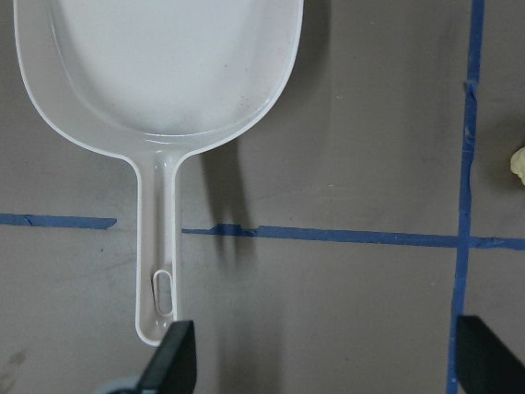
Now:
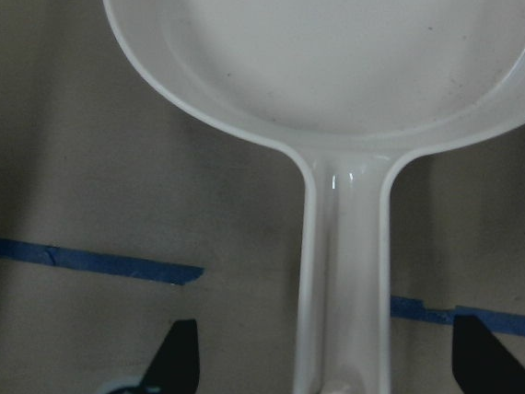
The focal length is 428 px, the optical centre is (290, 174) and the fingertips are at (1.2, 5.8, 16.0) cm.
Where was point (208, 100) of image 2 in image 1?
[102, 124]
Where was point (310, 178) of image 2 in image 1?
[138, 172]
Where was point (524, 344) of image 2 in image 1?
[298, 244]
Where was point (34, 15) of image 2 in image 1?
out of view
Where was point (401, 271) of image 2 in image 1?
[226, 208]
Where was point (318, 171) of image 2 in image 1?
[147, 165]
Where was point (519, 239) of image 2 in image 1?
[291, 185]
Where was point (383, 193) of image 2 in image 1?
[173, 175]
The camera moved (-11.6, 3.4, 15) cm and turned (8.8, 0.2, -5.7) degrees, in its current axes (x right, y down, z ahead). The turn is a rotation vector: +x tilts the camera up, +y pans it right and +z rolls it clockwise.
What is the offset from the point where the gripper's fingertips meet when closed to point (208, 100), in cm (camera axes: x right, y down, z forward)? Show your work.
In image 1: (102, 124)
Lens distortion: small
Corrected for the turn = (102, 124) rotated by (-8.8, -0.2, 5.7) degrees = (105, 172)
Shift in x = 105 - 208 = -103 px
Pixels from centre = 105 - 290 = -185 px
Depth = (focal length × move right - pixels from centre × move ahead) / shift = (428 × (-11.6) - (-185) × 15) / (-103) = (-4964.8 - (-2775)) / (-103) = -2189.8 / (-103) = 21.3 cm
Right of the camera = (x - centre x) × depth / focal length = (208 - 290) × 21.3 / 428 = -4.1 cm
Down from the camera = (y - centre y) × depth / focal length = (100 - 174) × 21.3 / 428 = -3.7 cm
From the fingertips = (right, down, depth) - fingertips = (-4.1, -3.7, 21.3) - (1.2, 5.8, 16.0) = (-5.3, -9.5, 5.3) cm
Between the fingers? no
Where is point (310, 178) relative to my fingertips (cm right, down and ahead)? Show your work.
In image 1: (138, 172)
Lens distortion: small
Corrected for the turn = (138, 172) rotated by (-8.8, -0.2, 5.7) degrees = (133, 223)
Shift in x = 133 - 310 = -177 px
Pixels from centre = 133 - 290 = -157 px
Depth = (focal length × move right - pixels from centre × move ahead) / shift = (428 × (-11.6) - (-157) × 15) / (-177) = (-4964.8 - (-2355)) / (-177) = -2609.8 / (-177) = 14.7 cm
Right of the camera = (x - centre x) × depth / focal length = (310 - 290) × 14.7 / 428 = 0.7 cm
Down from the camera = (y - centre y) × depth / focal length = (178 - 174) × 14.7 / 428 = 0.1 cm
From the fingertips = (right, down, depth) - fingertips = (0.7, 0.1, 14.7) - (1.2, 5.8, 16.0) = (-0.5, -5.7, -1.3) cm
Between the fingers? no
